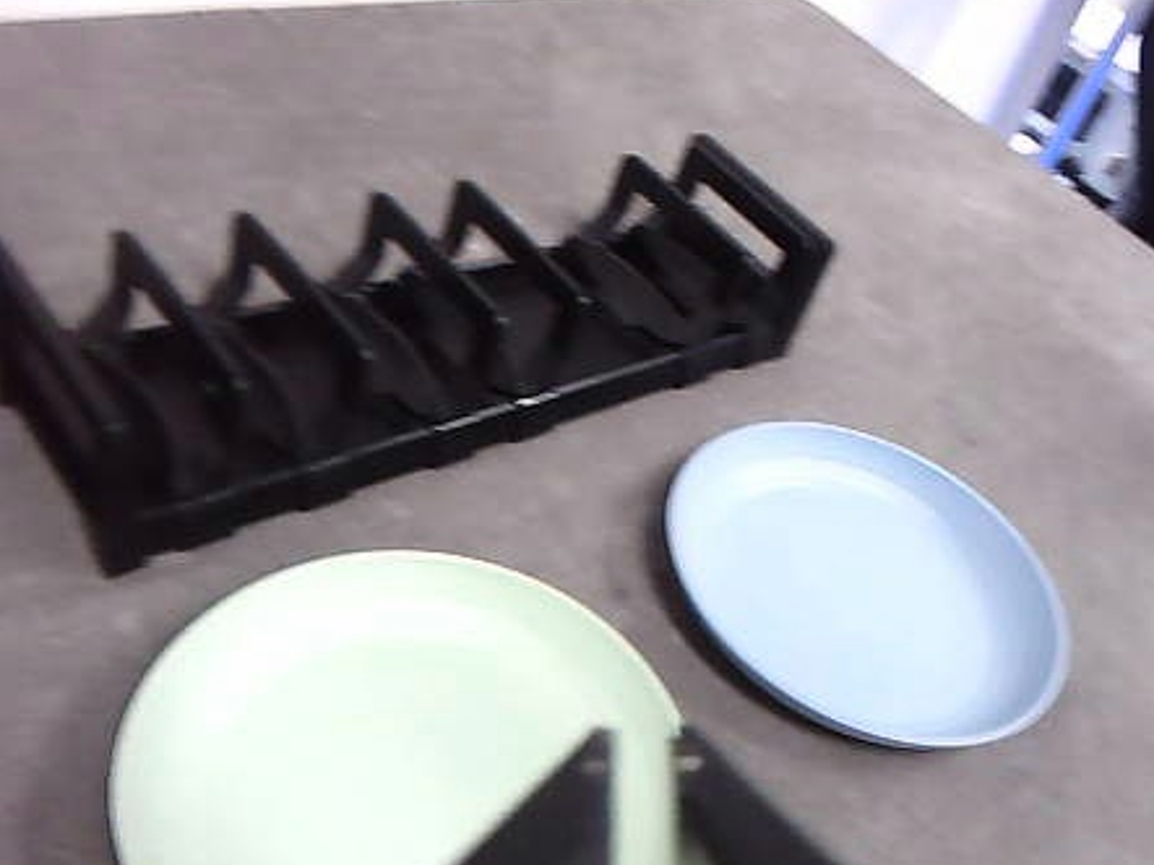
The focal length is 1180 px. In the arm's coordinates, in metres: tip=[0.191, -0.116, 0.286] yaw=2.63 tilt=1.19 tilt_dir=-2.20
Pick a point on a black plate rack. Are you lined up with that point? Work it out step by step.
Black plate rack: pixel (225, 415)
Spot straight below the gripper: below the image
Offset right in the image ≈ -0.109 m
Offset up in the image ≈ 0.296 m
Image right, in the arm's axes = (cos(yaw), sin(yaw)) = (cos(2.63), sin(2.63)) = (-0.872, 0.490)
Image up, in the arm's axes = (-sin(yaw), cos(yaw)) = (-0.490, -0.872)
Move = offset right × image right + offset up × image up = -0.109 × (-0.872, 0.490) + 0.296 × (-0.490, -0.872) = (-0.050, -0.312) m
New position = tip + move = (0.191, -0.116) + (-0.050, -0.312) = (0.141, -0.428) m
Length of the move = √((-0.050)² + (-0.312)²) = 0.316 m
Lined up (within 0.02 m)? 0.316 ≥ 0.02, so no
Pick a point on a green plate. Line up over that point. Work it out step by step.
Green plate: pixel (352, 715)
Spot straight below the gripper: below the image
Offset right in the image ≈ -0.039 m
Offset up in the image ≈ 0.211 m
Image right, in the arm's axes = (cos(yaw), sin(yaw)) = (cos(2.63), sin(2.63)) = (-0.872, 0.490)
Image up, in the arm's axes = (-sin(yaw), cos(yaw)) = (-0.490, -0.872)
Move = offset right × image right + offset up × image up = -0.039 × (-0.872, 0.490) + 0.211 × (-0.490, -0.872) = (-0.069, -0.203) m
New position = tip + move = (0.191, -0.116) + (-0.069, -0.203) = (0.122, -0.319) m
Length of the move = √((-0.069)² + (-0.203)²) = 0.214 m
Already lined up (within 0.02 m)? 0.214 ≥ 0.02, so no
